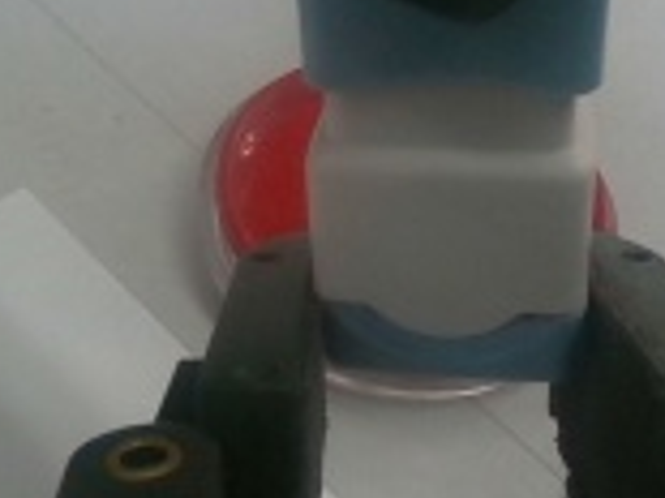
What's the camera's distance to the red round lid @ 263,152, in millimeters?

About 180 mm.

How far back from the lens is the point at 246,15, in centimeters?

Estimated at 23.0 cm.

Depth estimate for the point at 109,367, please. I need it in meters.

About 0.161 m from the camera.

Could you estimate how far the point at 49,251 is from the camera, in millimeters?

177 mm.

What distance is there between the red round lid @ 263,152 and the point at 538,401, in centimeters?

I get 6.9 cm.

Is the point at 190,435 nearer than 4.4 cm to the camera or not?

no

